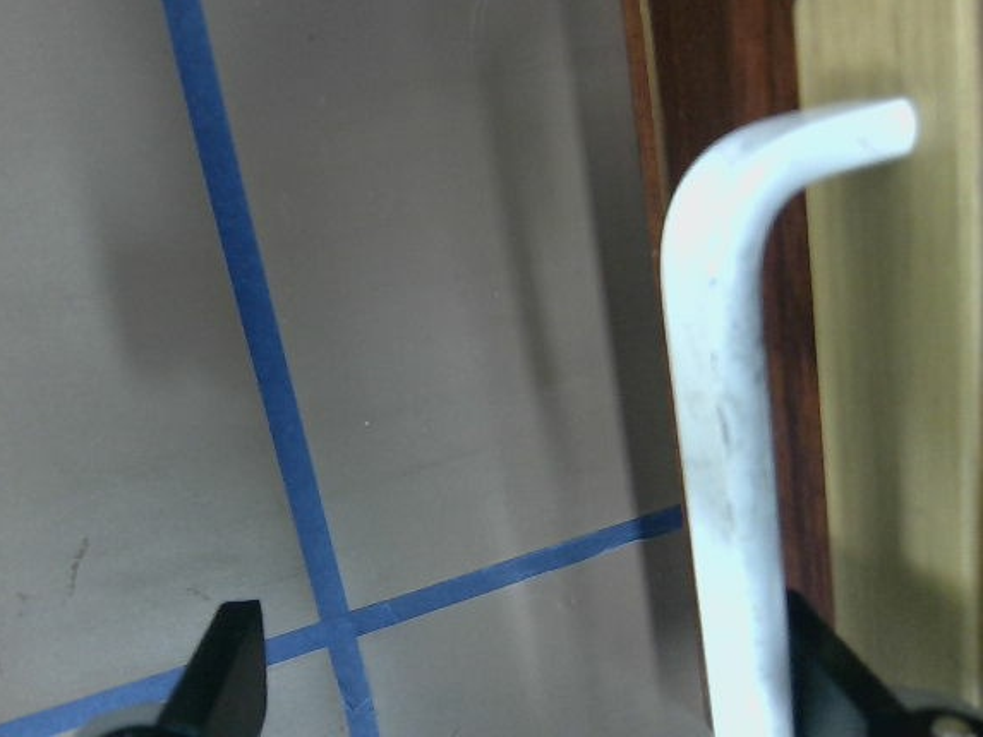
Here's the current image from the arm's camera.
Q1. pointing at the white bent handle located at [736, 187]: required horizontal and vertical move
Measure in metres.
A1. Translate 0.032 m right and 0.083 m up.

